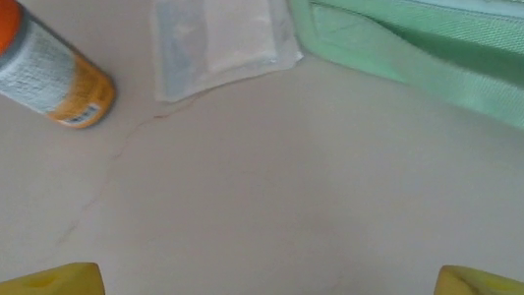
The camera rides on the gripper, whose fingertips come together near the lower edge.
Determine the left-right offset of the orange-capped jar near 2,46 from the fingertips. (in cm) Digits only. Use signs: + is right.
-14.3

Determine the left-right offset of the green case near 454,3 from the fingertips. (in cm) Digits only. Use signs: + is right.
7.3

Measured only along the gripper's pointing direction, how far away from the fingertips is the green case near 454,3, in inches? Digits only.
3.6

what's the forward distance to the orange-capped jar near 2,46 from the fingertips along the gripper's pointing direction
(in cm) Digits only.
13.7

